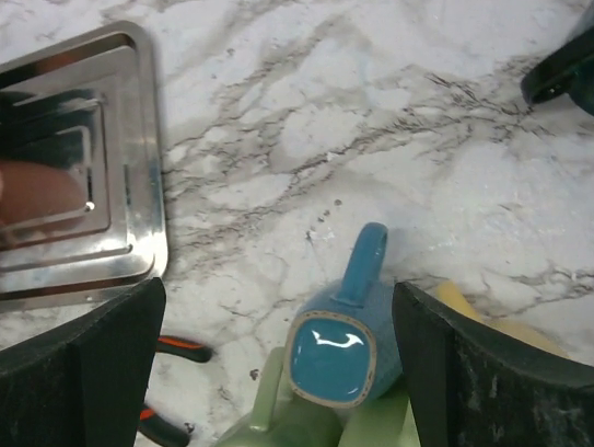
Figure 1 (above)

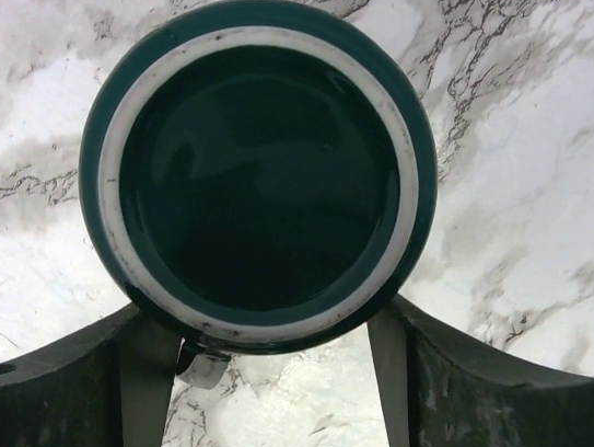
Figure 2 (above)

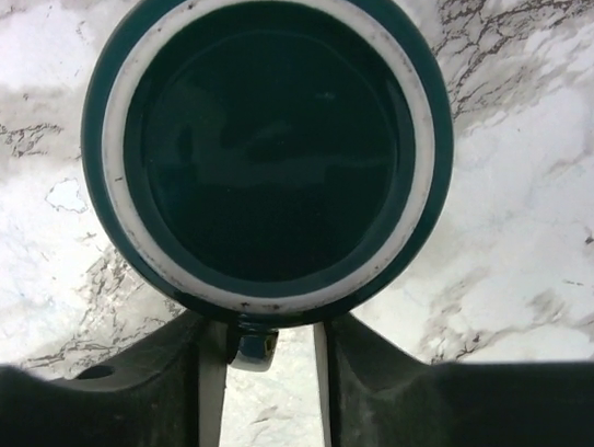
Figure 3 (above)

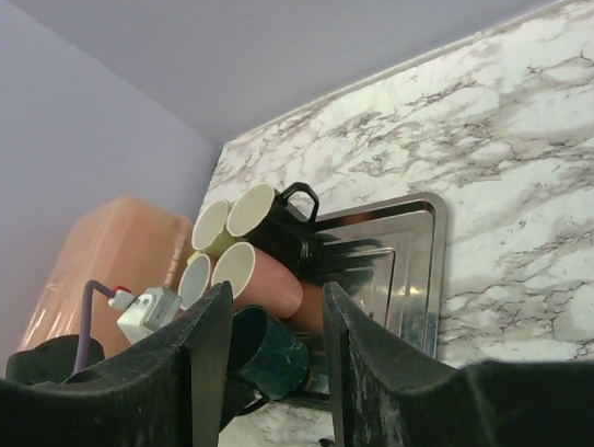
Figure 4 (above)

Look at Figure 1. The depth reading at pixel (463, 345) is 88 mm.
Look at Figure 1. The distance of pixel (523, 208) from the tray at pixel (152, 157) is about 304 mm.
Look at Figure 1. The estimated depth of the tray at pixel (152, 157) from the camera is 385 mm.
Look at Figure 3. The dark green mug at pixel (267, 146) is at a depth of 101 mm.
